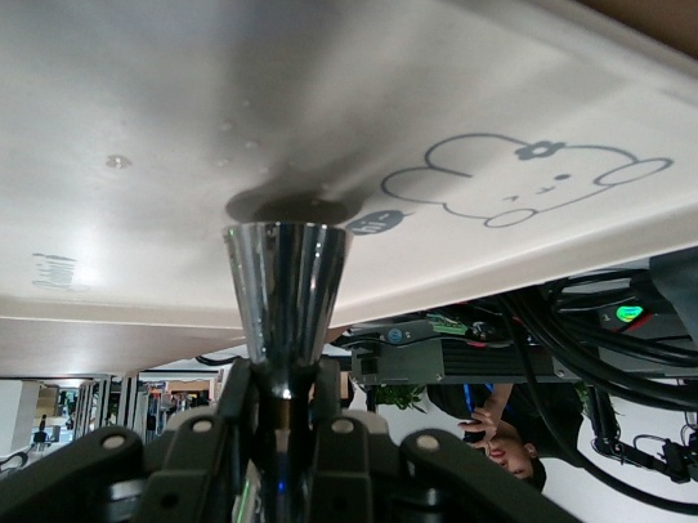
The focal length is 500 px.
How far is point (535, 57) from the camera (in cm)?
8.5
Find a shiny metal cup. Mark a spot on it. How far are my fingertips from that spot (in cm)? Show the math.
Where the fingertips would meet: pixel (284, 408), depth ≈ 16.4 cm
Shiny metal cup: pixel (287, 264), depth ≈ 13.2 cm
Ahead = object depth − fingertip depth = 13.2 − 16.4 = -3.2 cm
Right of the fingertips ≈ 0.3 cm
Down from the fingertips ≈ -5.0 cm
Total distance = √(ahead² + right² + down²) = √((-3.2)² + 0.3² + (-5.0)²) = 5.9 cm
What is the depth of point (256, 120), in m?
0.10
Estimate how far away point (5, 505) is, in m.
0.09
